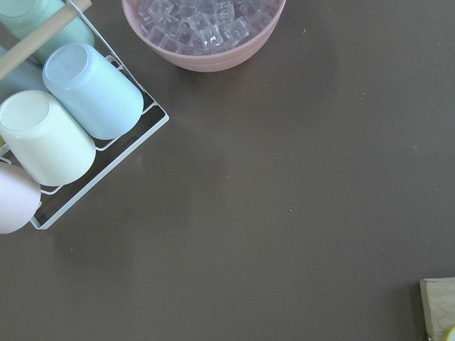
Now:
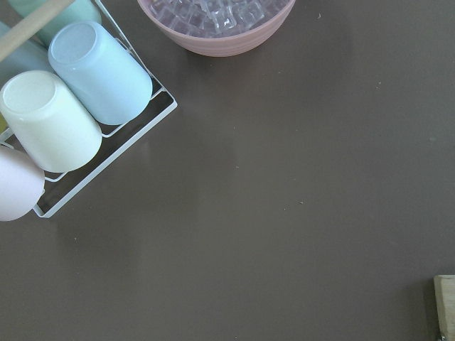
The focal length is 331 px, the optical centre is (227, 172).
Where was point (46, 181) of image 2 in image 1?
[42, 194]
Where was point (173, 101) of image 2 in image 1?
[165, 114]
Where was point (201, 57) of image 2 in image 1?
[191, 71]
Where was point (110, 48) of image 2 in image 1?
[101, 68]
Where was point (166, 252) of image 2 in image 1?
[159, 261]
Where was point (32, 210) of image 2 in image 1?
[29, 222]
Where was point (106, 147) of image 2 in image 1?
[101, 159]
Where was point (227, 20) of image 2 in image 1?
[214, 38]
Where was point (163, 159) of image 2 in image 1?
[156, 171]
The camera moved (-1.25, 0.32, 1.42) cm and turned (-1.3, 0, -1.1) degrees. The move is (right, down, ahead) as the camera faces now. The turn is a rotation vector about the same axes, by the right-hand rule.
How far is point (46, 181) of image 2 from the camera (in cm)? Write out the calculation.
Same point in image 1: (42, 194)
Lens distortion: small
With the camera's turn undone = (42, 194) rotated by (1.3, 0, 1.1) degrees = (42, 183)
Parallax in x = 42 - 46 = -4 px, too small to triangulate
Depth ~ 43.2 cm
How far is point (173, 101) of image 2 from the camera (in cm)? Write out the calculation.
Same point in image 1: (165, 114)
Lens distortion: small
With the camera's turn undone = (165, 114) rotated by (1.3, 0, 1.1) degrees = (166, 105)
Parallax in x = 166 - 173 = -7 px, too small to triangulate
Depth ~ 43.4 cm
